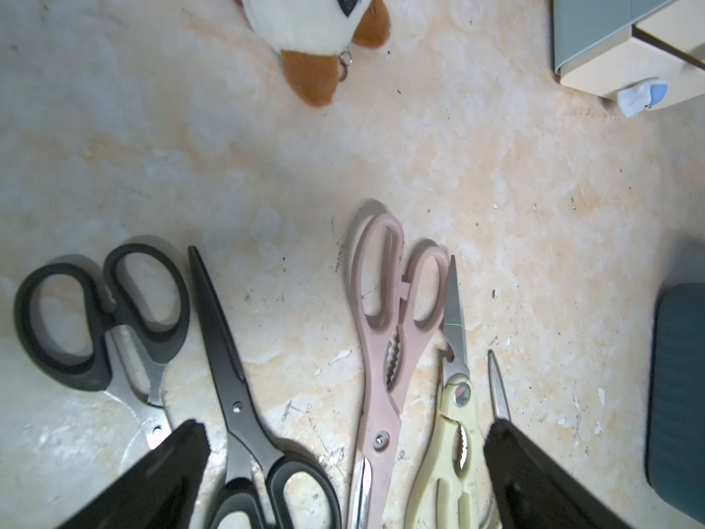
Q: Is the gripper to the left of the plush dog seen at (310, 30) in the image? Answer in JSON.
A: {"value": false}
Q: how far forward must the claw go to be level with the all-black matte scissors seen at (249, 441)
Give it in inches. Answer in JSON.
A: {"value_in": 1.2}
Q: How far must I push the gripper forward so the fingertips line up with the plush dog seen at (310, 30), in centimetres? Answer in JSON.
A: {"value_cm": 10.9}
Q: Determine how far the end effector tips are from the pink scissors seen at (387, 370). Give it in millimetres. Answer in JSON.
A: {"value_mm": 93}
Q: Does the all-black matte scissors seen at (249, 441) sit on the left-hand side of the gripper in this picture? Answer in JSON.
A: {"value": true}
